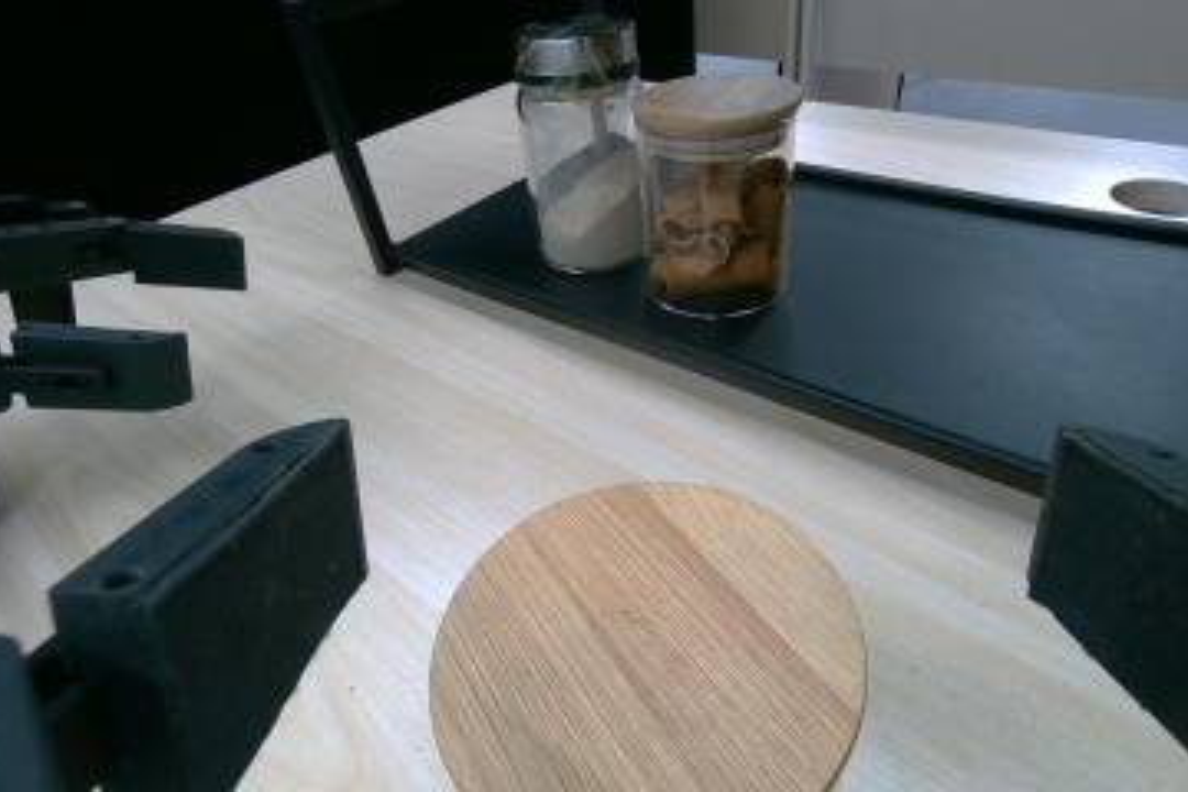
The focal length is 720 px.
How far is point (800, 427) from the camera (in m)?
0.27
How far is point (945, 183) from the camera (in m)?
0.44
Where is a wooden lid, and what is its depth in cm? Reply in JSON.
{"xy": [707, 107], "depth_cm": 29.0}
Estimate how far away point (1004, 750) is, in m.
0.17
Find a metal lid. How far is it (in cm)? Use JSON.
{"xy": [575, 54], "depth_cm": 31.8}
